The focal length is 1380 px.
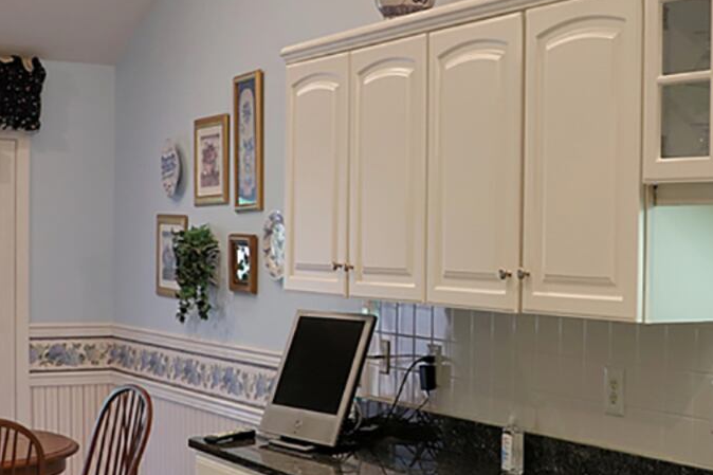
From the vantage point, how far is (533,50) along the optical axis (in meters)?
3.32

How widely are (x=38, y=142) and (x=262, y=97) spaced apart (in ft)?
6.33

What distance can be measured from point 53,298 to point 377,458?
3.39m

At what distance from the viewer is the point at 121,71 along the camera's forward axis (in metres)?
7.14

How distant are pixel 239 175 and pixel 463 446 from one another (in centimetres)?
196

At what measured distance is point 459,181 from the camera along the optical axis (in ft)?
11.8

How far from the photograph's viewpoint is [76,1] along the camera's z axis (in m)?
6.62

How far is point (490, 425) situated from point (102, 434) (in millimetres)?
2960

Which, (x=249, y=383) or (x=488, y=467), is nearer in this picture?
(x=488, y=467)

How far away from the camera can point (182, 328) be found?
6.31 m

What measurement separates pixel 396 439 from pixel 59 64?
137 inches

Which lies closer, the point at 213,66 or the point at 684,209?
the point at 684,209

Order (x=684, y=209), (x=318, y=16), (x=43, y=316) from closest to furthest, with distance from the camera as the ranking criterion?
(x=684, y=209)
(x=318, y=16)
(x=43, y=316)

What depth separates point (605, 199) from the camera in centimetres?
308

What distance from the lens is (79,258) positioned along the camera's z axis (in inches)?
282

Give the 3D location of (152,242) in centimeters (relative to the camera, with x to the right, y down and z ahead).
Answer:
(-96, 3, 670)

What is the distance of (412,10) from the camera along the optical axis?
13.2 feet

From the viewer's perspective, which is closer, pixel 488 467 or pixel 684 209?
pixel 684 209

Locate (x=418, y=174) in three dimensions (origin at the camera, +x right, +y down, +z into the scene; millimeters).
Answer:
(171, -172, 3789)

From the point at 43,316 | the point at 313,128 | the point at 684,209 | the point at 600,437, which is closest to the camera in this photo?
the point at 684,209

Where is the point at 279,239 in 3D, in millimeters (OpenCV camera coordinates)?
(-290, 10, 5377)

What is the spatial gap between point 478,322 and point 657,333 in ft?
2.70

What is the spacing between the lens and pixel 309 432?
4.26 metres
